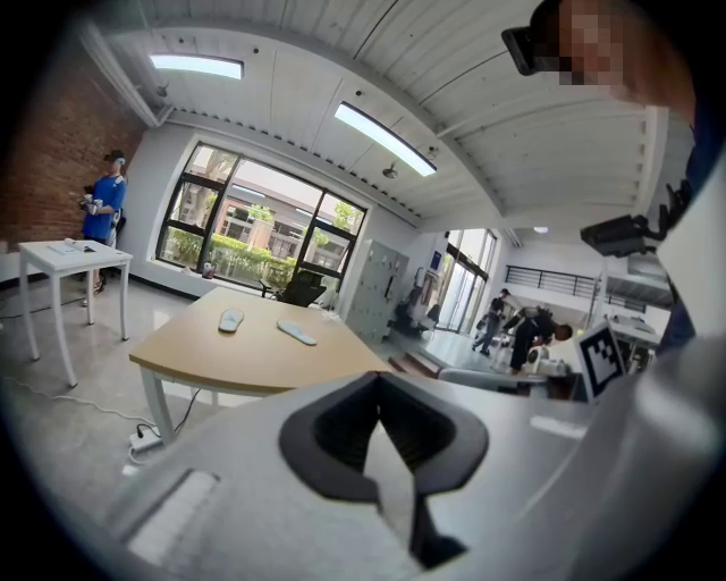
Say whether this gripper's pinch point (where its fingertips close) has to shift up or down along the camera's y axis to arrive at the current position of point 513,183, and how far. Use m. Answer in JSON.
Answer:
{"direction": "up", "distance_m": 1.308}

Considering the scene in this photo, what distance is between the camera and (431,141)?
4.798ft

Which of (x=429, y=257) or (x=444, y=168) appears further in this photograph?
(x=429, y=257)

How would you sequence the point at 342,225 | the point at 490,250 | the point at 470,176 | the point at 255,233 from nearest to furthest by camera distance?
1. the point at 470,176
2. the point at 255,233
3. the point at 342,225
4. the point at 490,250

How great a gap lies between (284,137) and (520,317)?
172.45 inches

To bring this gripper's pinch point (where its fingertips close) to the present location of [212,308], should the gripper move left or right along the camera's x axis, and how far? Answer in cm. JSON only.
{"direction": "left", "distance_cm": 82.0}

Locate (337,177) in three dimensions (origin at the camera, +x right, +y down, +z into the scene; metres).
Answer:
(-0.544, -1.828, 2.539)

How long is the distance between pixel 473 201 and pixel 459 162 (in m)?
1.108

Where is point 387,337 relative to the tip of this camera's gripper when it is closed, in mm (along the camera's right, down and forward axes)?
(371, 1058, 3474)

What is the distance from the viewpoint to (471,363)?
2674mm

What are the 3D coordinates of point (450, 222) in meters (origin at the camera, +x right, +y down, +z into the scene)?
(1.487, -1.170, 2.848)

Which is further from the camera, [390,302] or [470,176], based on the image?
[390,302]

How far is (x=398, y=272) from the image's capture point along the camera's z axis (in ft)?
10.140

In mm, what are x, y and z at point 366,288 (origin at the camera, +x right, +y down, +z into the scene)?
(-49, 39, 2856)

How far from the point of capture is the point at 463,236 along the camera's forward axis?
440.5cm

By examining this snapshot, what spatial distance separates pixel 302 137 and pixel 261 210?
4.476ft

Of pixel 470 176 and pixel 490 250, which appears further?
pixel 490 250

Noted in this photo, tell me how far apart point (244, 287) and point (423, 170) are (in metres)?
3.149

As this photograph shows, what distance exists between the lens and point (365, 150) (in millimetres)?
1962

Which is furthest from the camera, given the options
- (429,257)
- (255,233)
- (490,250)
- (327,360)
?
(490,250)

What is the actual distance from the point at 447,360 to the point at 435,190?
2807mm

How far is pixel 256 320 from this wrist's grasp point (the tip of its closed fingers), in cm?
92.6

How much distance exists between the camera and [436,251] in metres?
4.044

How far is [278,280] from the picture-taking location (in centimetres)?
289.2

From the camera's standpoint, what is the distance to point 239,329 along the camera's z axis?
2.069 ft

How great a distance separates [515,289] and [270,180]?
7025mm

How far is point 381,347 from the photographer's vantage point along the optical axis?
2.943 m
